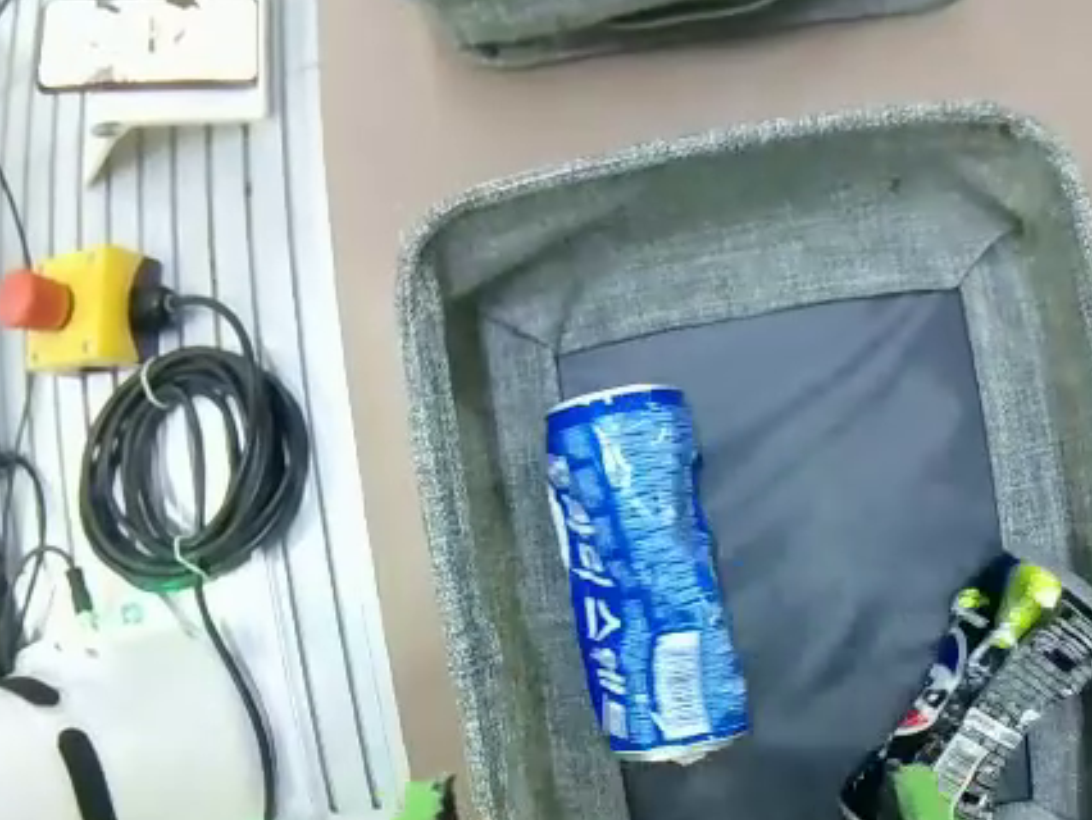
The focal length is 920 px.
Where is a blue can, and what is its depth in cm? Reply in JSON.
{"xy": [642, 572], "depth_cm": 31.2}
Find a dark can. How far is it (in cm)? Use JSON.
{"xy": [1001, 690], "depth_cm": 29.2}
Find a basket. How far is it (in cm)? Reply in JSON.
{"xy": [439, 498], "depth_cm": 28.8}
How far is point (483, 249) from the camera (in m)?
0.30
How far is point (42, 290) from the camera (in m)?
0.46
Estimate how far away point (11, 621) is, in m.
0.55
